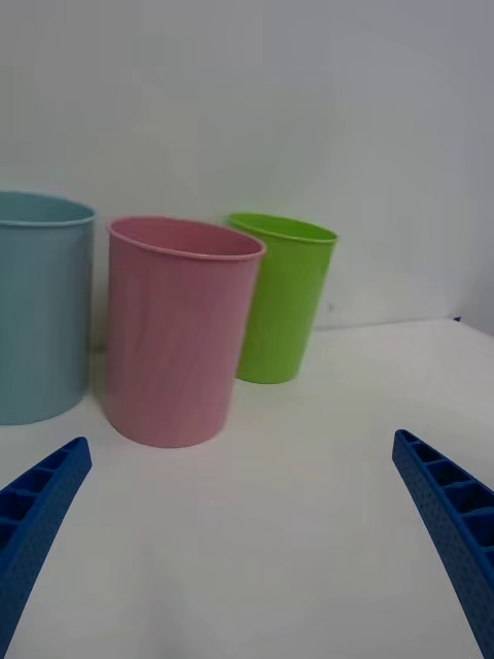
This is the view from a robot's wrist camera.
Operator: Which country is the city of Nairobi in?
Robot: Kenya
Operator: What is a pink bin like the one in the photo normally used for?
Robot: Holding rubbish or small items
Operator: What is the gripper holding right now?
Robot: Nothing
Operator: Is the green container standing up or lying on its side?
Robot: The green container is standing upright.
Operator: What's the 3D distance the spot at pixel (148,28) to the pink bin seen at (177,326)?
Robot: about 14.3 inches
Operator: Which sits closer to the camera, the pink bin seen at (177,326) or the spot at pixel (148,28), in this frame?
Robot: the pink bin seen at (177,326)
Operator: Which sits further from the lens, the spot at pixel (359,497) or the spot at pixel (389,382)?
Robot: the spot at pixel (389,382)
